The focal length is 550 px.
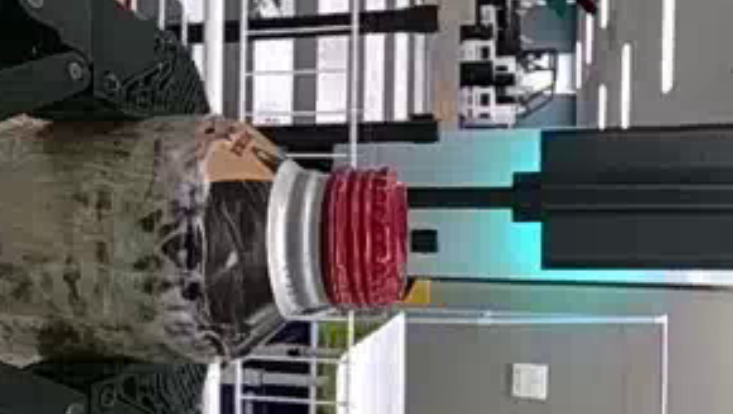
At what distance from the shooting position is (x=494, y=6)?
29.743ft

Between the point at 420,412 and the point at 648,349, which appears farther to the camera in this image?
the point at 420,412

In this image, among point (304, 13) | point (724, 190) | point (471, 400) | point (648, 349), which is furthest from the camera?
point (304, 13)

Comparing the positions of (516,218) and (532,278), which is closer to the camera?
(516,218)

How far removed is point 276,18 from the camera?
5.387 ft

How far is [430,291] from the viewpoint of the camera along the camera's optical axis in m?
2.05

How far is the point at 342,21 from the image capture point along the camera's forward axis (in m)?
1.60

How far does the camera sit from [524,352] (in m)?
1.91

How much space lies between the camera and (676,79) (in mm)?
5109

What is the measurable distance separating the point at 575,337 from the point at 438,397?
1.801 feet

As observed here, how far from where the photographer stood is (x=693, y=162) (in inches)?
46.46

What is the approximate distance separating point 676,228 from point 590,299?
28.99 inches

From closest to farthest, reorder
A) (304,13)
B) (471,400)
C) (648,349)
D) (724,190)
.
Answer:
(724,190)
(648,349)
(471,400)
(304,13)

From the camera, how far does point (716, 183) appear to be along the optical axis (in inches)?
44.86

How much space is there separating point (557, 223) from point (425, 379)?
3.340ft

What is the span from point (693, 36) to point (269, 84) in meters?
4.14

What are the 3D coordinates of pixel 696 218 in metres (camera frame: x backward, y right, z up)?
(-1.178, 0.745, -0.025)

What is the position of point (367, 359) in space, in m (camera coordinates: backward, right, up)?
(-1.186, 0.004, -0.336)

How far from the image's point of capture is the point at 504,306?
1962 millimetres

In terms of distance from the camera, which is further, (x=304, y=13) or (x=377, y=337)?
(x=304, y=13)

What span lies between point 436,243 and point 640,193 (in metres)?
0.57

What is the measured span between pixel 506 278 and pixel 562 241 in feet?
2.42

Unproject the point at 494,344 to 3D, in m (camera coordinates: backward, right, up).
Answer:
(-1.946, 0.468, -0.504)
